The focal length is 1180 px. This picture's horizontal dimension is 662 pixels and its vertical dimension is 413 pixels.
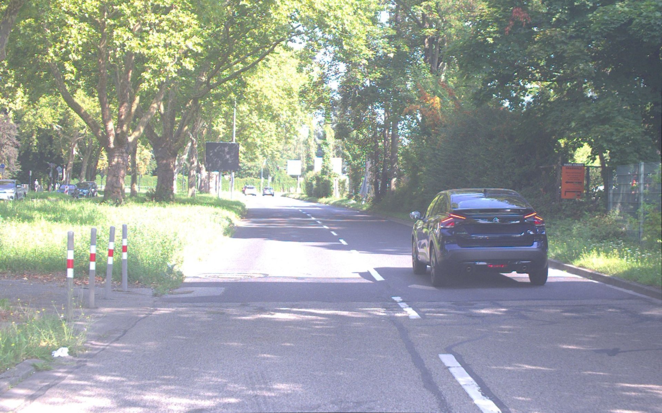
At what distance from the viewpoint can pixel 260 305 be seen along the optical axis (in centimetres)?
1528

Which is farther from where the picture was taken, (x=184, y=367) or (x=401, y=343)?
(x=401, y=343)

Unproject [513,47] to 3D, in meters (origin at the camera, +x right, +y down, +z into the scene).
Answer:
(4.49, -3.74, 28.64)

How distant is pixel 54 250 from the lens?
64.7ft

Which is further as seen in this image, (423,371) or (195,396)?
(423,371)

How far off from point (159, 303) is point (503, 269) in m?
4.91

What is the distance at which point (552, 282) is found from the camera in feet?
58.1

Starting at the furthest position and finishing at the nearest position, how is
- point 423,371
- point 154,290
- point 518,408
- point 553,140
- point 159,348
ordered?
1. point 553,140
2. point 154,290
3. point 159,348
4. point 423,371
5. point 518,408

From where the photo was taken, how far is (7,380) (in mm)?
8954

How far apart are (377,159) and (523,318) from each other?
178ft

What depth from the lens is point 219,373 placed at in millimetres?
9702

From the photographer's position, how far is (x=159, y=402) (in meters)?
8.43

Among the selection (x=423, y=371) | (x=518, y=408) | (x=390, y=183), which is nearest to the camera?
(x=518, y=408)

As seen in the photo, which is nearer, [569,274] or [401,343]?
[401,343]

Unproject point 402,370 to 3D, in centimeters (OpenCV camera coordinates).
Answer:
(61, 138, 977)

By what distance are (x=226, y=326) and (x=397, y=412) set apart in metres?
5.18

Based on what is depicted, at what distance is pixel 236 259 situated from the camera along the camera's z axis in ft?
80.9

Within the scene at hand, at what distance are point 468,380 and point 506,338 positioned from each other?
2.79 m

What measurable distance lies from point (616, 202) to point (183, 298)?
552 inches

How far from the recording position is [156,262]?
752 inches

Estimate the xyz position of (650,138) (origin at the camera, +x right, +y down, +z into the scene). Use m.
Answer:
(7.24, -1.42, 26.58)

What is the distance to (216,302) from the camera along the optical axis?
16.0 meters

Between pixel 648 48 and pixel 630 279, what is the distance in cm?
1206
